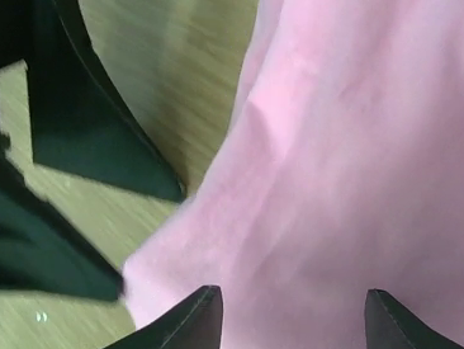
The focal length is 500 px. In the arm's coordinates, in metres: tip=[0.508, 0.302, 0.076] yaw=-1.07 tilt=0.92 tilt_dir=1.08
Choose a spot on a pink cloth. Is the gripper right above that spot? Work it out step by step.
Pink cloth: at (454, 142)
Going straight down, the gripper lands at: (301, 294)
Offset right in the image ≈ 0.042 m
Offset up in the image ≈ 0.045 m
Image right, in the arm's axes = (cos(yaw), sin(yaw)) = (cos(-1.07), sin(-1.07)) = (0.480, -0.877)
Image up, in the arm's axes = (-sin(yaw), cos(yaw)) = (0.877, 0.480)
Move = offset right × image right + offset up × image up = 0.042 × (0.480, -0.877) + 0.045 × (0.877, 0.480) = (0.060, -0.015) m
Goal = tip + move = (0.508, 0.302) + (0.060, -0.015) = (0.568, 0.287) m
Length of the move = √(0.060² + (-0.015)²) = 0.062 m
Lined up (within 0.02 m)? 0.062 ≥ 0.02, so no
